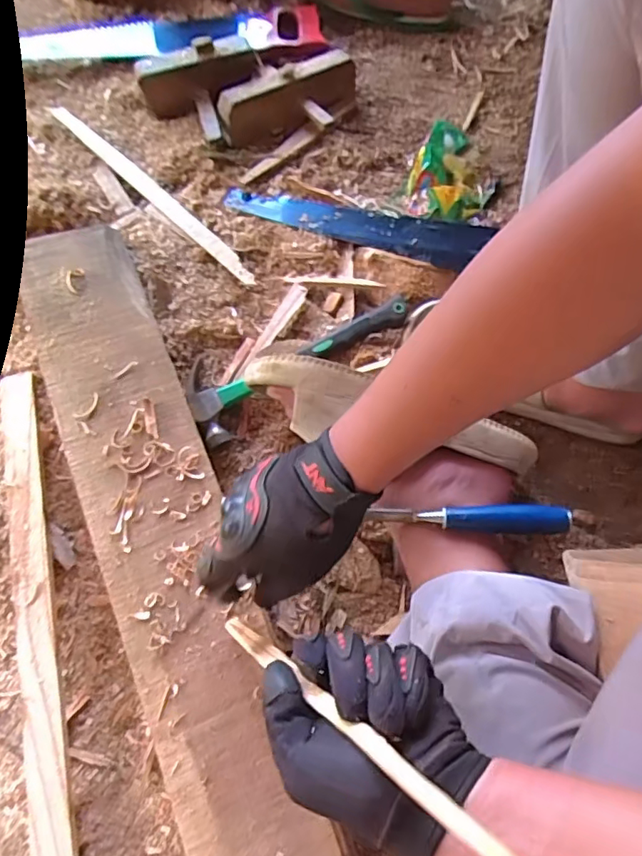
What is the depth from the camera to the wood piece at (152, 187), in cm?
67.0
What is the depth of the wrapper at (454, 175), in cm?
70.1
